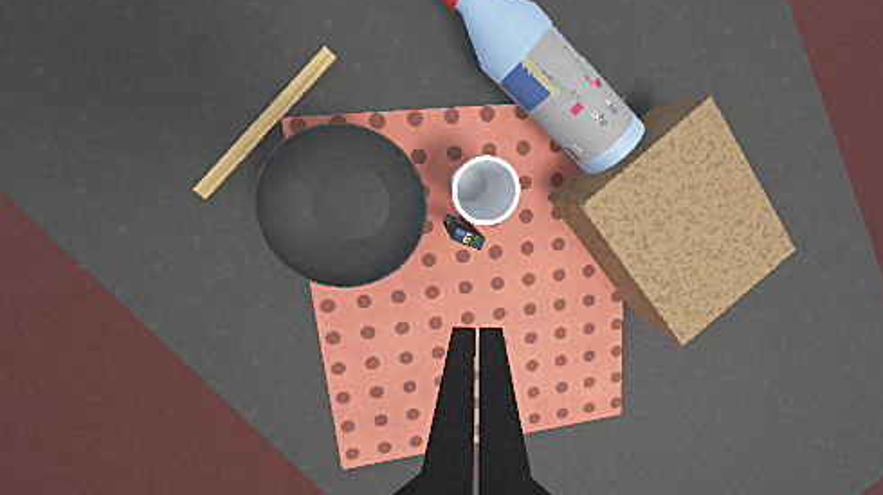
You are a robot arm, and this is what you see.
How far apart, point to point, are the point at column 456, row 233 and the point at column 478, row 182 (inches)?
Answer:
3.1 inches
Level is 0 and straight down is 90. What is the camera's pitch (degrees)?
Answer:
74 deg
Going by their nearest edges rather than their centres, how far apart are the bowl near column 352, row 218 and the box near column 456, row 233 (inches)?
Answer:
0.8 inches
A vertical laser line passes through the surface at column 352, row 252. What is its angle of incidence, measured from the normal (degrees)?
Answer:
31 deg
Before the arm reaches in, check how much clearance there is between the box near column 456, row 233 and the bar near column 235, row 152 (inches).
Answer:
6.4 inches
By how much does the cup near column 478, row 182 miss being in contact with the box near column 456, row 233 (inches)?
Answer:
0.3 inches
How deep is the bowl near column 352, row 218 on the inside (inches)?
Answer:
1.4 inches
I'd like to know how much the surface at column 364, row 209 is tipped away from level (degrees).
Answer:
0 deg
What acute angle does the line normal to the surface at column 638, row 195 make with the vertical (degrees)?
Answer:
0 deg
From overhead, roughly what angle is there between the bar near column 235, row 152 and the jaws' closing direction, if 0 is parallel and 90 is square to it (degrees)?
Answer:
46 deg
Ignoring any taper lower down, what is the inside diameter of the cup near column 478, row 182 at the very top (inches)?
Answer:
1.8 inches
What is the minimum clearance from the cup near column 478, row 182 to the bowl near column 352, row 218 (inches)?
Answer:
0.8 inches
